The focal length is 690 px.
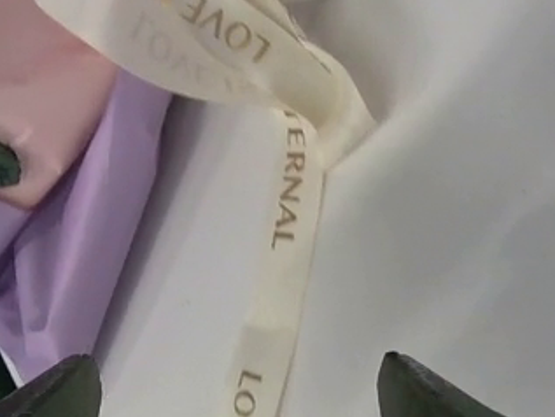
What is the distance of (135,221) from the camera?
0.28 metres

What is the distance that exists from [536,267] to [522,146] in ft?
0.12

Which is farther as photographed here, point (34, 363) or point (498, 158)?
point (34, 363)

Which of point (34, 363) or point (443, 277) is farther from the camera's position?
point (34, 363)

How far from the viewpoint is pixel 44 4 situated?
9.57 inches

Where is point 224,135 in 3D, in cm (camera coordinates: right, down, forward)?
(-2.1, -2.8, 27.8)

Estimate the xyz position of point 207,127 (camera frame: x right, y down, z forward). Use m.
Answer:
(-0.029, -0.033, 0.286)

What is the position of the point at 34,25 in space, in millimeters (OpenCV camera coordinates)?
(-86, -64, 247)

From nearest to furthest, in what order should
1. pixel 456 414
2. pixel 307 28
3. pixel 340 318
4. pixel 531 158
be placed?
pixel 456 414, pixel 531 158, pixel 340 318, pixel 307 28

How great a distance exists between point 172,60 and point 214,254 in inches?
3.02

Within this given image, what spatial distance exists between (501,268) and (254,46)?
0.11 meters

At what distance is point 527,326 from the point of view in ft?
0.64

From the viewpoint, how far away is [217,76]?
0.782 ft

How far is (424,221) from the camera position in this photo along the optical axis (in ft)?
0.72

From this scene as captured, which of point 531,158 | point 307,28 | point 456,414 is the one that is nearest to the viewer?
point 456,414

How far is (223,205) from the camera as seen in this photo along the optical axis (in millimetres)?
273

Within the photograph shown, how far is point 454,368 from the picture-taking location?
0.672ft

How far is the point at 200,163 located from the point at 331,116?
6.7 cm

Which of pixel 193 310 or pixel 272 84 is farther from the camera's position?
pixel 193 310

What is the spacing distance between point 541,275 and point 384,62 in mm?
89

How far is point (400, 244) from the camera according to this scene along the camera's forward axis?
0.22 meters

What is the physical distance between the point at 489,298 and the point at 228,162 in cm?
11.8

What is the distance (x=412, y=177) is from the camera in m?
0.23
